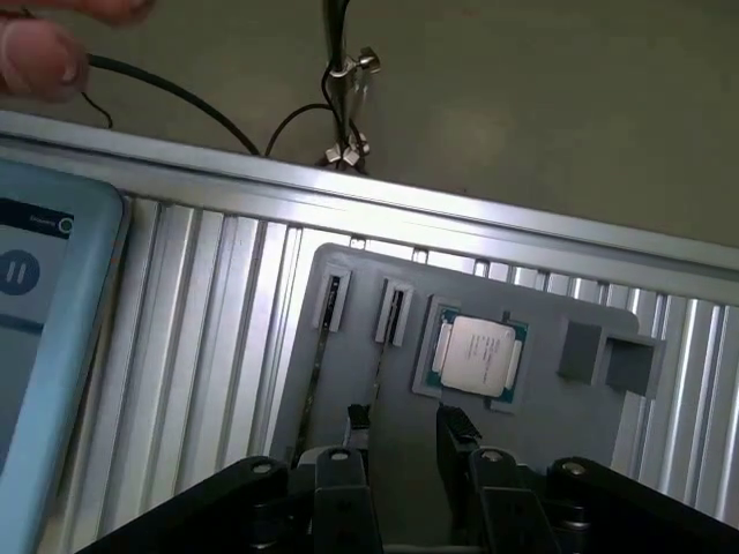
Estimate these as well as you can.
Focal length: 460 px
Sweeping a vertical line from the image's left edge toward its right, would it reach the square silver processor chip @ <478, 360> before the blue-framed tablet?
Answer: No.
Splitting the picture with one vertical line so the blue-framed tablet and the square silver processor chip @ <478, 360> land on different sides, which side gets the square silver processor chip @ <478, 360>: right or left?
Answer: Right.
If the photo were flipped upside down, which of the blue-framed tablet or the square silver processor chip @ <478, 360> would end up nearer the top edge?
Answer: The square silver processor chip.
